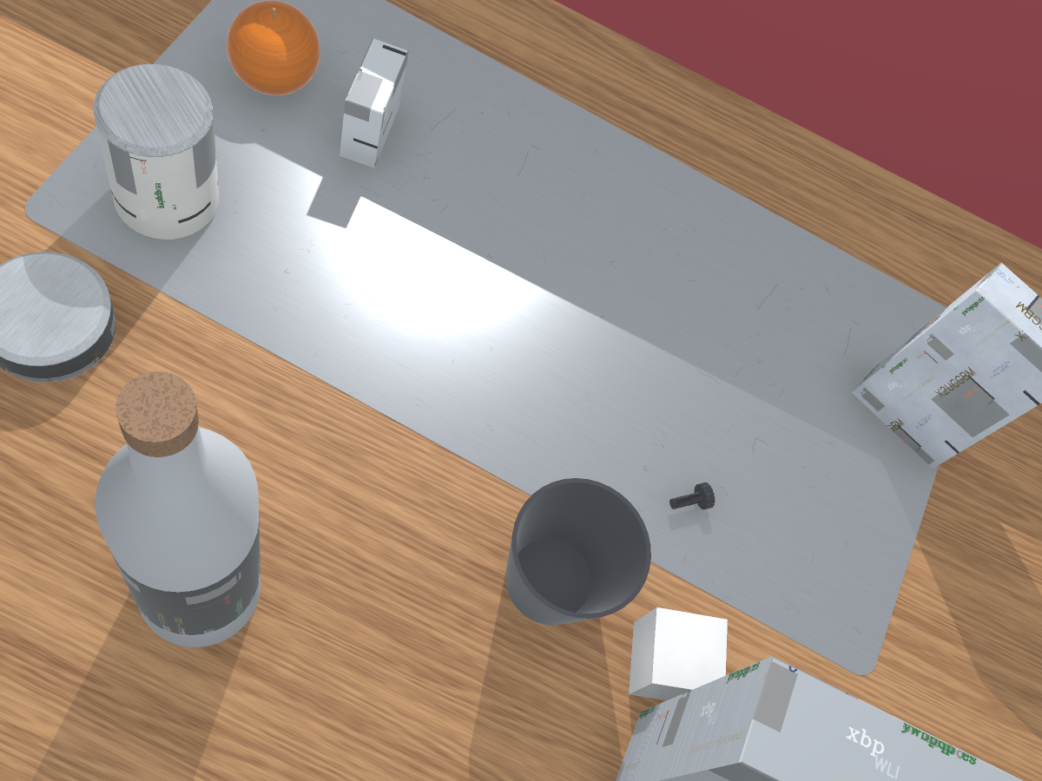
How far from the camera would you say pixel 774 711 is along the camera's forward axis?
51.6 centimetres

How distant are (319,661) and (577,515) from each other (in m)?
0.192

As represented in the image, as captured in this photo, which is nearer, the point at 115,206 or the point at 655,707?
the point at 655,707

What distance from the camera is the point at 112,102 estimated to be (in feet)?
2.257

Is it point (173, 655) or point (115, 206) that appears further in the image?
point (115, 206)

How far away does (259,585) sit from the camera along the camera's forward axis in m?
0.667

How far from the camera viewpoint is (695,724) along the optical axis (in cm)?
59.0

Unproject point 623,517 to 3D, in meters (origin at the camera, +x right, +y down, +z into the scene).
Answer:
(0.066, 0.082, 0.689)

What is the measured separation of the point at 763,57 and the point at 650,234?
0.401 m

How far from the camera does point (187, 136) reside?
690 millimetres

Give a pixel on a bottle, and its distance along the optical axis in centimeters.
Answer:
(181,515), 47.9 centimeters

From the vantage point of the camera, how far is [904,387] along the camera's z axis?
2.644ft

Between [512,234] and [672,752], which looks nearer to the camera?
[672,752]

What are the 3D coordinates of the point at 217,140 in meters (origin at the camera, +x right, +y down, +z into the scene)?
(-0.234, -0.193, 0.822)

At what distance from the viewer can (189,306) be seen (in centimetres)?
76.2

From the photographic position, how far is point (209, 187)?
2.468 feet

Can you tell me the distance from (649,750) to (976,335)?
35.3cm

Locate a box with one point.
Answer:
(372,102)

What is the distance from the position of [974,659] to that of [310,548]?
19.15 inches
